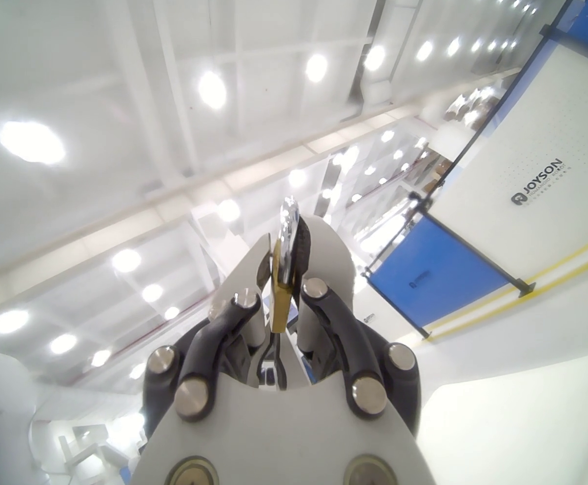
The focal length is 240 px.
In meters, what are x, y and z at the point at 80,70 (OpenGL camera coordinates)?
(-2.200, 1.779, -2.121)

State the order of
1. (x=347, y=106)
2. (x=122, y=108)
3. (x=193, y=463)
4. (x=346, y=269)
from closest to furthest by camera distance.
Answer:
(x=193, y=463) < (x=346, y=269) < (x=122, y=108) < (x=347, y=106)

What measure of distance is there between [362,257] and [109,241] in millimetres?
5741

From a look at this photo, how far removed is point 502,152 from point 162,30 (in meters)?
3.134

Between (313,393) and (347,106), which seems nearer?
(313,393)

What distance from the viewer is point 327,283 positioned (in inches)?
3.96

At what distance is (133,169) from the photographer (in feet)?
10.525

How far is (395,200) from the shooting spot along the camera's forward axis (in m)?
8.296

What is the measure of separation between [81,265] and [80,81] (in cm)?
205.5

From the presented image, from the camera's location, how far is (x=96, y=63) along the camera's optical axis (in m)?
2.180

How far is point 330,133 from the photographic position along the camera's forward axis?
16.259 ft

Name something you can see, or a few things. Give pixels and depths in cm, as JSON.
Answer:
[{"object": "padlock", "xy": [278, 306], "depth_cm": 13.1}]

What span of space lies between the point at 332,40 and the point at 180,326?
7.106 metres

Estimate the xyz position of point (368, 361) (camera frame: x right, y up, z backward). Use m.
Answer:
(0.022, -0.035, -0.070)

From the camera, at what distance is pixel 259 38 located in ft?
10.245

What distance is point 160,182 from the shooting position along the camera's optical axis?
3456 millimetres

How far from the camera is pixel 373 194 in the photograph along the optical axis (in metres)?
7.711

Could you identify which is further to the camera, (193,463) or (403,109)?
(403,109)
